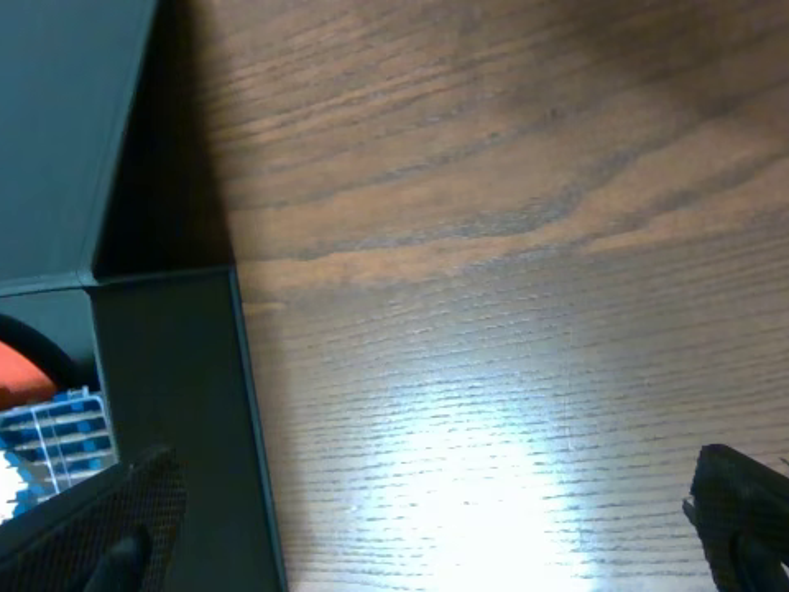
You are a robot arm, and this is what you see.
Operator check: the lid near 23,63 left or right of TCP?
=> left
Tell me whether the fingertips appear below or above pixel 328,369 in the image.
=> below
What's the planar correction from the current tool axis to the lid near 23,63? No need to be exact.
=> left by 19 cm, up by 7 cm
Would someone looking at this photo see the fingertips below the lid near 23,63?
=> yes
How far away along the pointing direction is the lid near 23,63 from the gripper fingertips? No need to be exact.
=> 19 cm
